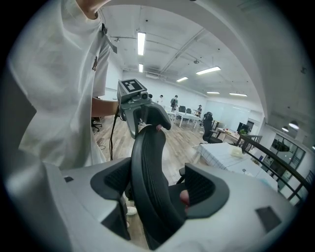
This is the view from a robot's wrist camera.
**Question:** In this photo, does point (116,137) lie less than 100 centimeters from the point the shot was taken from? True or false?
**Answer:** false

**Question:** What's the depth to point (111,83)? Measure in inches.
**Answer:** 146

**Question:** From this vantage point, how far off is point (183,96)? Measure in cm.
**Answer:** 639

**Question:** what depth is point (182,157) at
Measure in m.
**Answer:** 1.86

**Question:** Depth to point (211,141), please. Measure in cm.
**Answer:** 206

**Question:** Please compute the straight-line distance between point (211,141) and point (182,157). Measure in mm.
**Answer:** 1117

